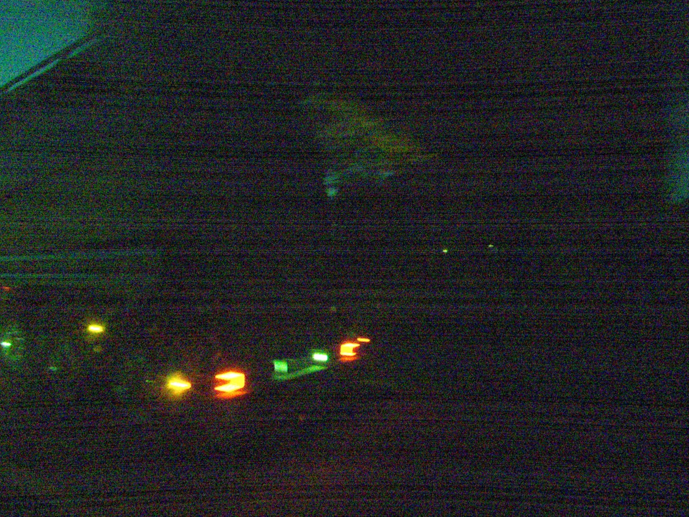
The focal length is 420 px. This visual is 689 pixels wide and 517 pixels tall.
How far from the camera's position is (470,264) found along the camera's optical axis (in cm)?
1109

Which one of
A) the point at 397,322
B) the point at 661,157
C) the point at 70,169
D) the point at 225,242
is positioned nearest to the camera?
the point at 225,242

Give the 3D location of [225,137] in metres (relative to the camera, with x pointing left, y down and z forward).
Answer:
(0.94, -0.93, 3.45)

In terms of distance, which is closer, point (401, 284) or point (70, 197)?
point (70, 197)

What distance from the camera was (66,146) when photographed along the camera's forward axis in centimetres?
442

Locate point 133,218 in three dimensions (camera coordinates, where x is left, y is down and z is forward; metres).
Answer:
(1.97, -0.36, 4.07)

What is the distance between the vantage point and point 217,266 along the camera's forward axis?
3322 millimetres

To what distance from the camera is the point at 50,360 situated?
4552 mm

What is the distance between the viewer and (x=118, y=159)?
12.6ft

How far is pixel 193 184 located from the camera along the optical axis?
371 cm

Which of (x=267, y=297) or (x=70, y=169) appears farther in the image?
(x=70, y=169)

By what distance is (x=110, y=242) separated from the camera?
14.4ft

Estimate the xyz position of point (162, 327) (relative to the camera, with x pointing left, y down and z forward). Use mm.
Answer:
(1566, 575, 3723)

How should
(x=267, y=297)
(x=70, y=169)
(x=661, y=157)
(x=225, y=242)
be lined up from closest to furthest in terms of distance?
(x=267, y=297), (x=225, y=242), (x=70, y=169), (x=661, y=157)

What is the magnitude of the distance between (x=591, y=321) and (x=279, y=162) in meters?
7.04

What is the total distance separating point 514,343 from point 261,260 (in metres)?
7.15

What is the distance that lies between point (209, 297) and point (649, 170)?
16.5m

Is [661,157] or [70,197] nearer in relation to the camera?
[70,197]

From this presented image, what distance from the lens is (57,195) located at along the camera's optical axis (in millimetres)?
4561

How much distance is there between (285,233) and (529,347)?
6.40 meters

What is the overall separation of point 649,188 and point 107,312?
19486 millimetres

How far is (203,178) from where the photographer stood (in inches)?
145

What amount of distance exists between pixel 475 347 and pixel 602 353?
89.8 inches
